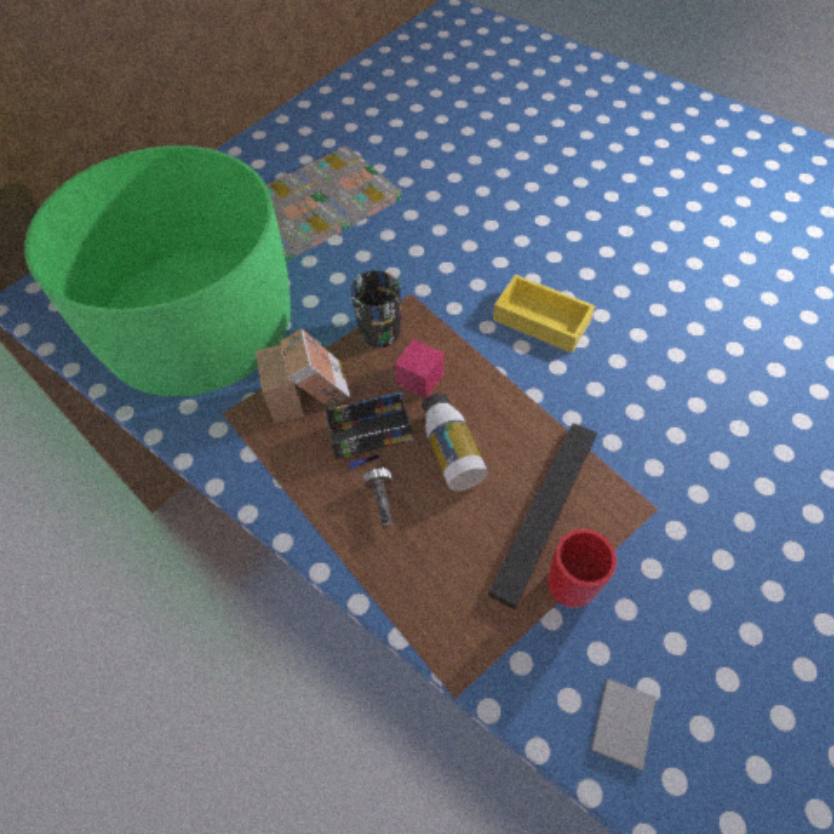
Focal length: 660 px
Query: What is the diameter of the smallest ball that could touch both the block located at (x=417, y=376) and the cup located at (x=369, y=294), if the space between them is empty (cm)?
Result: 3.3 centimetres
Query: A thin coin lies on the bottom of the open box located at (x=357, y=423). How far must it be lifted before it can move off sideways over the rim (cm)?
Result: 3.1 centimetres
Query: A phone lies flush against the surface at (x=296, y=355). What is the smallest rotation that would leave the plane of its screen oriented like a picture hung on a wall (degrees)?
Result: 65 degrees
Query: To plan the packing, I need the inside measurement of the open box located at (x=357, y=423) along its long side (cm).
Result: 8.2 centimetres
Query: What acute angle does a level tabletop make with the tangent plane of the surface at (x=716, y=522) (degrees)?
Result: 0 degrees
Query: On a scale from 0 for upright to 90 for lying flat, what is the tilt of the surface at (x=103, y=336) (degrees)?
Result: 1 degree
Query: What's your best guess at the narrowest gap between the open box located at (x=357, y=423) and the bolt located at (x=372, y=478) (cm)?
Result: 3.8 centimetres
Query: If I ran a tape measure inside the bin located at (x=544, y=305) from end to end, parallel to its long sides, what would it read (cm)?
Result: 9.7 centimetres
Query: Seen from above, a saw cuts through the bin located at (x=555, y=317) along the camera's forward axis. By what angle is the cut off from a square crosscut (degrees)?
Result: 31 degrees
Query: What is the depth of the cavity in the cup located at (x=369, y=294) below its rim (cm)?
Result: 7.4 centimetres
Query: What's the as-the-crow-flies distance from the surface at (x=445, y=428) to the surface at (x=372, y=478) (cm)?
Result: 9.1 centimetres
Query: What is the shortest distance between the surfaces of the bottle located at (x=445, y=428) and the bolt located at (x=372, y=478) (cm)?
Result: 5.1 centimetres
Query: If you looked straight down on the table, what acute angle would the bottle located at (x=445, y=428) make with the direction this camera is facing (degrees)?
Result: 17 degrees
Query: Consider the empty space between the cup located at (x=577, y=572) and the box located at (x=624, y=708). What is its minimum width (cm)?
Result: 6.6 centimetres
